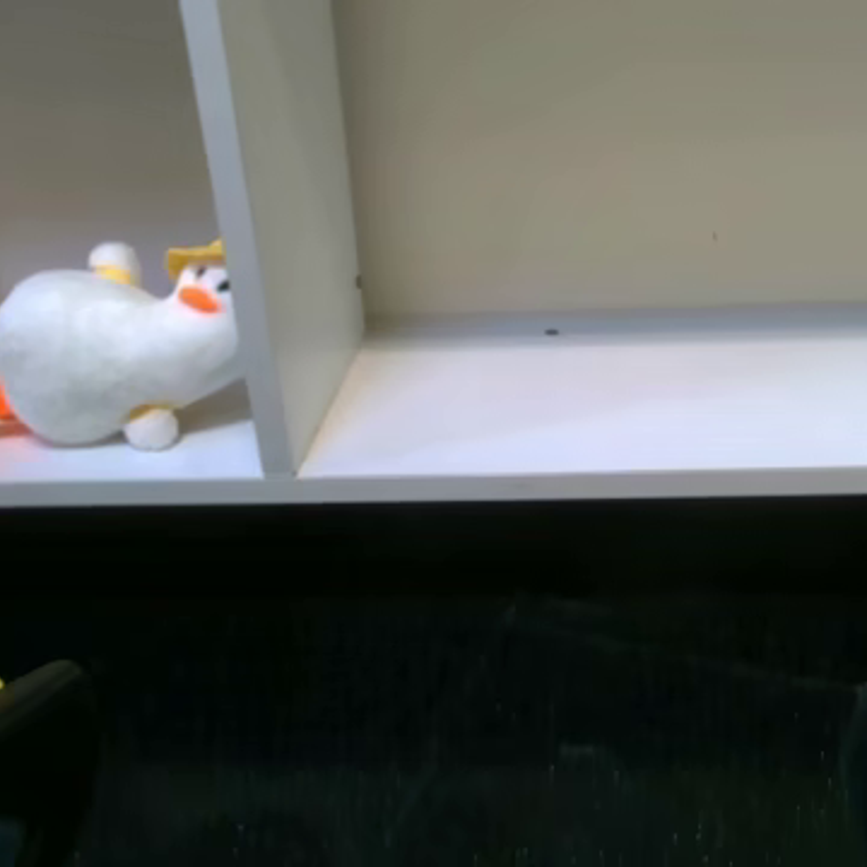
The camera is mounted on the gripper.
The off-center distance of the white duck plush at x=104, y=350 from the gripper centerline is 16.8 cm left.
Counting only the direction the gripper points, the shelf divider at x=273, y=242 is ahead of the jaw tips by 22.6 cm.
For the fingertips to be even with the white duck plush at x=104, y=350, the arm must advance 21.4 cm.
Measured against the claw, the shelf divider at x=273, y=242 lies left.
